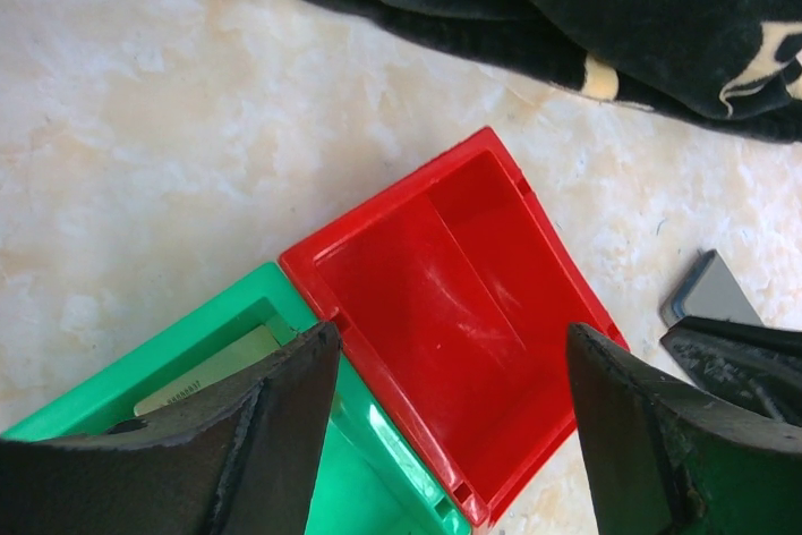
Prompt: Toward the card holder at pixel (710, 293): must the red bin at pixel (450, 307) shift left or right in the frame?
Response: right

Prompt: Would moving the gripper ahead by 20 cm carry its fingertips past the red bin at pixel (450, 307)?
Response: yes

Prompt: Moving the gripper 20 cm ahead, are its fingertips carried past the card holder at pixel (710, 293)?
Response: yes

